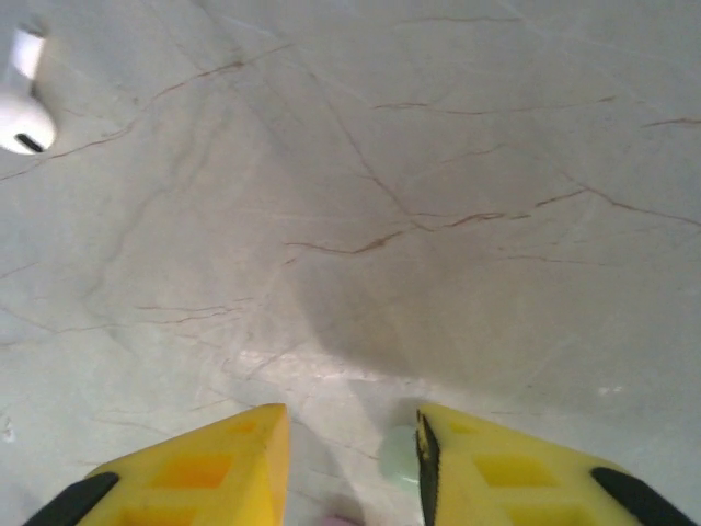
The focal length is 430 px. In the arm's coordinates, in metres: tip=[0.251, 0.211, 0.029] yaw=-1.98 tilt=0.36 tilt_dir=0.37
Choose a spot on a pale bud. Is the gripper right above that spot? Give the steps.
Pale bud: at (397, 455)
Going straight down, the gripper lands at: (372, 383)
Gap right in the image ≈ 0.007 m
Gap up in the image ≈ -0.021 m
Image right, in the arm's axes = (cos(yaw), sin(yaw)) = (cos(-1.98), sin(-1.98)) = (-0.398, -0.917)
Image up, in the arm's axes = (-sin(yaw), cos(yaw)) = (0.917, -0.398)
Move = gap right · image right + gap up · image up = 0.007 · (-0.398, -0.917) + (-0.021) · (0.917, -0.398) = (-0.022, 0.002) m
New position = tip + move = (0.251, 0.211) + (-0.022, 0.002) = (0.229, 0.213) m
Length of the move = √((-0.022)² + 0.002²) = 0.022 m
Lined up (within 0.02 m)? 0.022 ≥ 0.02, so no
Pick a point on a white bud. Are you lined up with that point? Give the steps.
White bud: at (22, 110)
Going straight down, the gripper lands at: (372, 383)
Gap right in the image ≈ -0.088 m
Gap up in the image ≈ 0.071 m
Image right, in the arm's axes = (cos(yaw), sin(yaw)) = (cos(-1.98), sin(-1.98)) = (-0.398, -0.917)
Image up, in the arm's axes = (-sin(yaw), cos(yaw)) = (0.917, -0.398)
Move = gap right · image right + gap up · image up = -0.088 · (-0.398, -0.917) + 0.071 · (0.917, -0.398) = (0.100, 0.052) m
New position = tip + move = (0.251, 0.211) + (0.100, 0.052) = (0.351, 0.263) m
Length of the move = √(0.100² + 0.052²) = 0.113 m
Lined up (within 0.02 m)? 0.113 ≥ 0.02, so no
